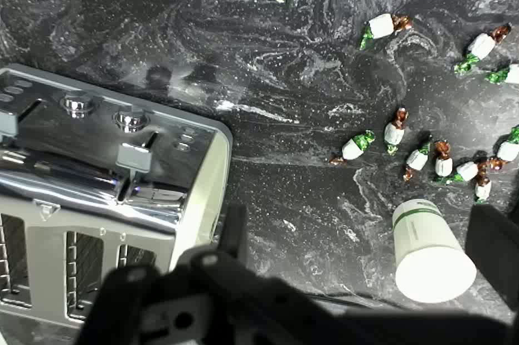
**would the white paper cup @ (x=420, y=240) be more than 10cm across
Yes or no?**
no

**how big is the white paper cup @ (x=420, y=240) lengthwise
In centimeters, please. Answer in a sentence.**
Taking its longest dimension, the white paper cup @ (x=420, y=240) measures about 12.5cm.

